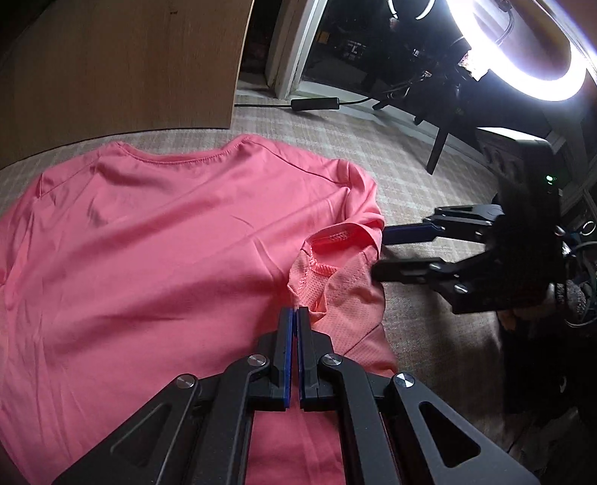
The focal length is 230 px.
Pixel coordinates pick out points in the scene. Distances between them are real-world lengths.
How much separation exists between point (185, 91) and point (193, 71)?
0.028 metres

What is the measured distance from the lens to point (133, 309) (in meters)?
0.124

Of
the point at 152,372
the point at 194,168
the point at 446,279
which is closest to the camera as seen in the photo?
the point at 152,372

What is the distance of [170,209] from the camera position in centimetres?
17.0

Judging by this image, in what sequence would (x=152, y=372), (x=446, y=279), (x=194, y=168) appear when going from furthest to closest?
1. (x=194, y=168)
2. (x=446, y=279)
3. (x=152, y=372)

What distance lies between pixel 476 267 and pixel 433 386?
112 mm

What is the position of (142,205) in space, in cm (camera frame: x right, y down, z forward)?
(-13.8, -3.4, 17.0)

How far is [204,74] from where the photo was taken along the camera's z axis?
20.1cm

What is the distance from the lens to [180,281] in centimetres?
14.1

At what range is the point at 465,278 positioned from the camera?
141 millimetres

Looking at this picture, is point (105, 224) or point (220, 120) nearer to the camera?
point (105, 224)

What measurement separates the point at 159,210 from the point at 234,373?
0.507ft

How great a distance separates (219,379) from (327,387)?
1.44 inches

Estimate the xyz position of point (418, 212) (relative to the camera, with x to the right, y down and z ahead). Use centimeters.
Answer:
(15.7, -4.1, 27.5)

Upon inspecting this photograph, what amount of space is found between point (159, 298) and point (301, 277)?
0.321 ft

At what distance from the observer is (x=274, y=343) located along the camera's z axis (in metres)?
0.089

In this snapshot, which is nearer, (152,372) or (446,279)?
(152,372)

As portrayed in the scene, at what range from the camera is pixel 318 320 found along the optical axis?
138mm

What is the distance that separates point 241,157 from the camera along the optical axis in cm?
22.2

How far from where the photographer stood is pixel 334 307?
14.6 cm

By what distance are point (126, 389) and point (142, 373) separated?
0.018 meters

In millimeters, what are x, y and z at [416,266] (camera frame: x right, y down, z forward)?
(92, 18, 164)

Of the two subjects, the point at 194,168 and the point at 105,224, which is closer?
the point at 105,224
